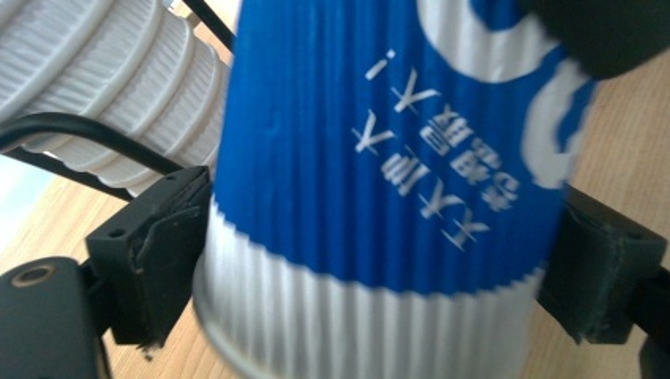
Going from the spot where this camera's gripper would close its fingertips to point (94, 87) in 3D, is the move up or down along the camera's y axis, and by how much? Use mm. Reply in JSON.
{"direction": "up", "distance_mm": 28}

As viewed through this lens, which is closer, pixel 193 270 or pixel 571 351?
pixel 193 270

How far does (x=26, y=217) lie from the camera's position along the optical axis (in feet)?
1.378

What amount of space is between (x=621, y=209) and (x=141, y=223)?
16.0cm

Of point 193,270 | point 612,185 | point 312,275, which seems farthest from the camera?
point 612,185

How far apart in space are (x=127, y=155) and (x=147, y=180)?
2.6cm

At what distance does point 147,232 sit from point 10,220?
0.532 metres

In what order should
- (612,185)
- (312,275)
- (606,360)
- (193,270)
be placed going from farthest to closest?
(612,185) > (606,360) > (193,270) > (312,275)

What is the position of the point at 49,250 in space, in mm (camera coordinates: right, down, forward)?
(-294, 62, 350)

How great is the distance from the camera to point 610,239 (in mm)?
61

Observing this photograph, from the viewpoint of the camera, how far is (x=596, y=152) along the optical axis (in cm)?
14.2

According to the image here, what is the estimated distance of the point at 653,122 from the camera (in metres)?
0.136

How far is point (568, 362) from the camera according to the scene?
118 millimetres

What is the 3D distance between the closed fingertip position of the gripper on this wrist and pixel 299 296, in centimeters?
5.7

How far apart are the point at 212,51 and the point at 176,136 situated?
1.72 inches

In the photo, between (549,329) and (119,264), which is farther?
(549,329)

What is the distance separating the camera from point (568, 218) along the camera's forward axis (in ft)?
0.230

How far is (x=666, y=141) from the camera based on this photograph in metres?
0.132

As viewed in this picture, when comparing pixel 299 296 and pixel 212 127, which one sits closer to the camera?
pixel 299 296

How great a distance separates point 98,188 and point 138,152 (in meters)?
0.071

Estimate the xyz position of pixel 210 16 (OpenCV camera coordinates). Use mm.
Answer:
(-53, -74, 145)

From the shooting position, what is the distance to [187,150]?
0.446 feet

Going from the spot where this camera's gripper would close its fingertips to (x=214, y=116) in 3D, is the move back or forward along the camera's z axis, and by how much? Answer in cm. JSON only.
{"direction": "forward", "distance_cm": 3.2}

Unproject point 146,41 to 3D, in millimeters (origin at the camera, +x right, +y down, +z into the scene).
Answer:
(-64, -50, 115)

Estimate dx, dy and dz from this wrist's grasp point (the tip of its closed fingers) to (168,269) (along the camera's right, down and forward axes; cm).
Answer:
(-4.0, 2.1, -3.5)

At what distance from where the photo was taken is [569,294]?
2.81 inches

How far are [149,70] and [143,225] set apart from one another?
0.243 feet
